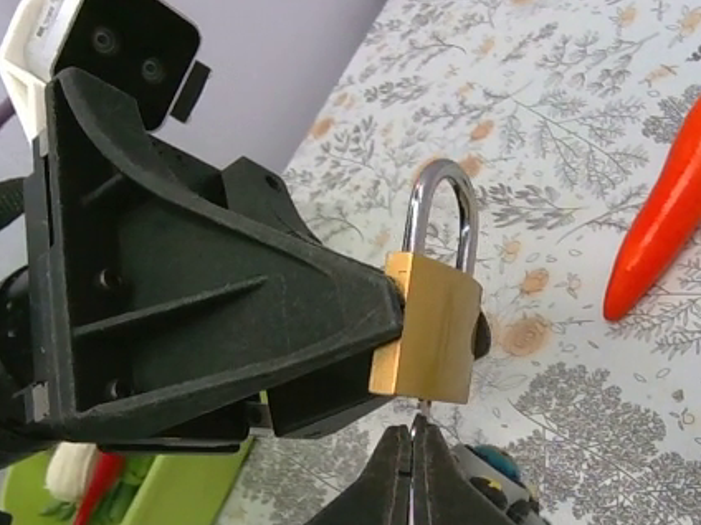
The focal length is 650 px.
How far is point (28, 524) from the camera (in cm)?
58.0
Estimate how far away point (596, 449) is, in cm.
34.0
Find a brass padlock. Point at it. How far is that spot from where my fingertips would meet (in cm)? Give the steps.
Where the fingertips would meet: at (414, 440), depth ~ 14.9 cm
Brass padlock: at (425, 365), depth ~ 14.3 cm
Forward = object depth - fingertip depth = 14.3 - 14.9 = -0.6 cm
Right of the fingertips ~ 0.3 cm
Down from the fingertips ~ -1.7 cm
Straight-line distance = sqrt(forward**2 + right**2 + down**2) = sqrt((-0.6)**2 + 0.3**2 + (-1.7)**2) = 1.8 cm
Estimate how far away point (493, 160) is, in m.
0.497
